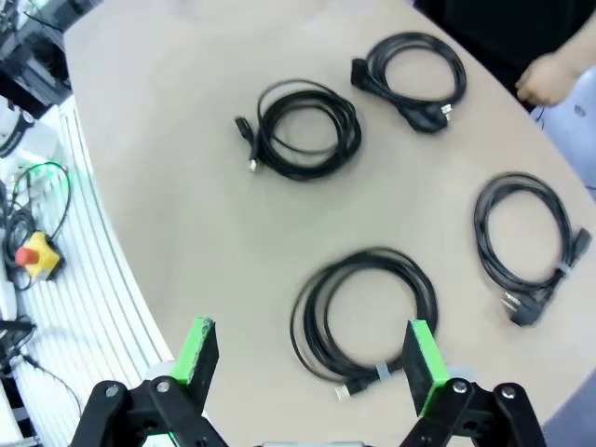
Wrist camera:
<question>Depth reading at point (548, 299)? Tell me briefly.</question>
<answer>321 mm from the camera.</answer>
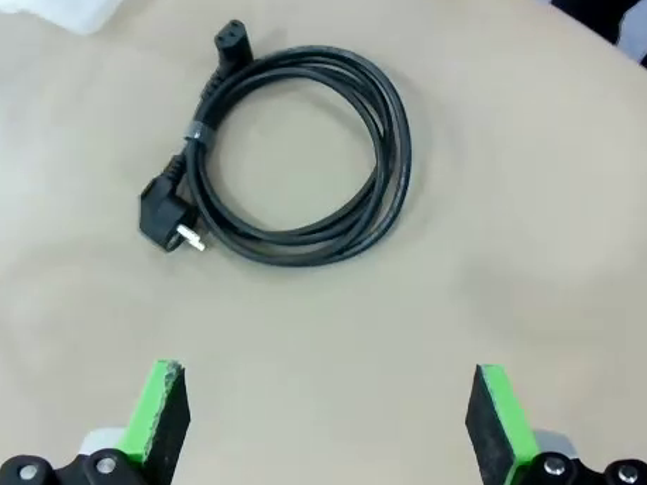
<question>Depth reading at point (578, 81)? Tell me briefly.</question>
<answer>287 mm from the camera.</answer>
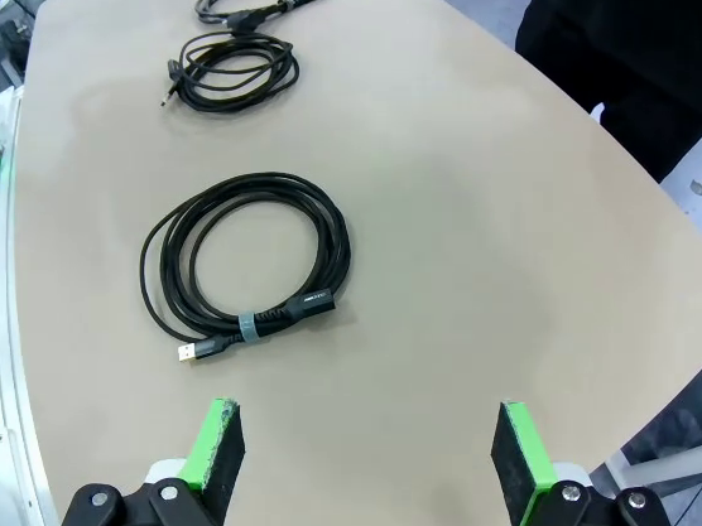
<question>Depth reading at point (23, 298)? Tell me briefly.</question>
<answer>356 mm from the camera.</answer>
